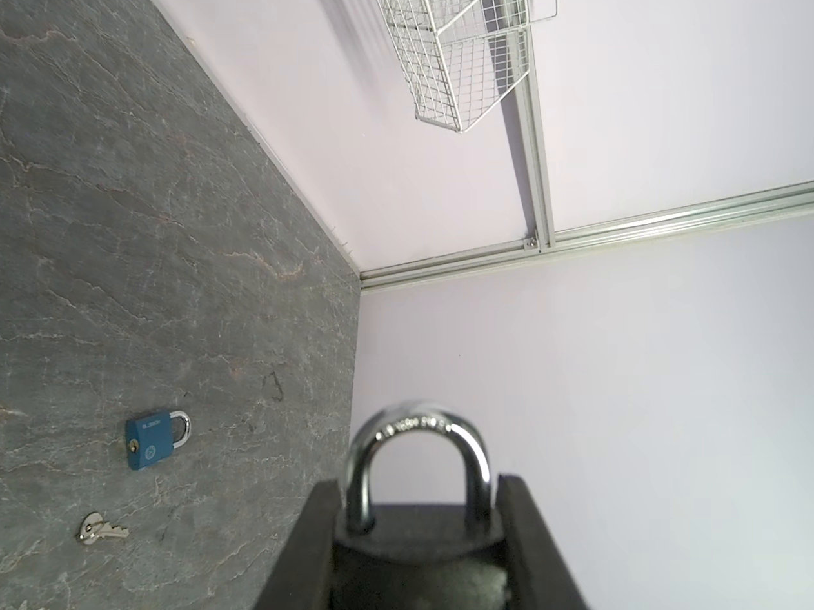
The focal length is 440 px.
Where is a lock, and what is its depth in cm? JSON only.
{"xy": [420, 574], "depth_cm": 7.4}
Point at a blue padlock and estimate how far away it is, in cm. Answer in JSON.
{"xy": [149, 431], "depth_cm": 37.3}
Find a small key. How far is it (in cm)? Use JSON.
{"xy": [97, 528], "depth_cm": 33.3}
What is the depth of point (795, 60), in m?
0.574
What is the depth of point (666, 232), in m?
0.810
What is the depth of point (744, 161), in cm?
71.3
